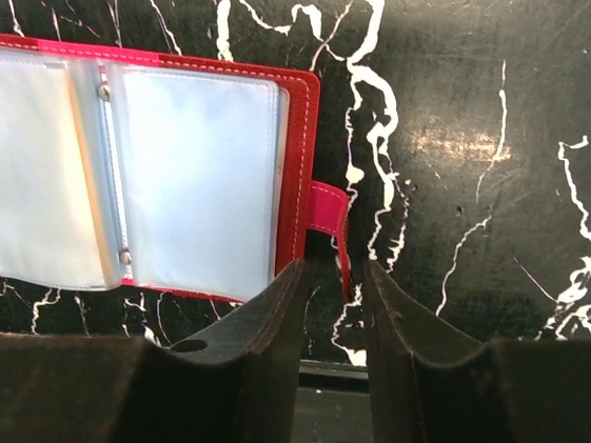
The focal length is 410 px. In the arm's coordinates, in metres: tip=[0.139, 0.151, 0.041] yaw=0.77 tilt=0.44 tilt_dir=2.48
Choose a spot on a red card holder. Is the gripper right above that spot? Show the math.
Red card holder: pixel (312, 205)
Going straight down, the gripper lands at: (338, 237)
Offset right in the picture ≈ -0.011 m
Offset up in the picture ≈ 0.013 m
Picture right, in the arm's axes = (cos(yaw), sin(yaw)) = (cos(0.77), sin(0.77)) = (0.718, 0.696)
Picture up, in the arm's axes = (-sin(yaw), cos(yaw)) = (-0.696, 0.718)
Move = offset right × picture right + offset up × picture up = -0.011 × (0.718, 0.696) + 0.013 × (-0.696, 0.718) = (-0.017, 0.002) m
New position = tip + move = (0.139, 0.151) + (-0.017, 0.002) = (0.122, 0.153) m
Length of the move = √((-0.017)² + 0.002²) = 0.017 m
Lined up (within 0.02 m)? 0.017 < 0.02, so yes
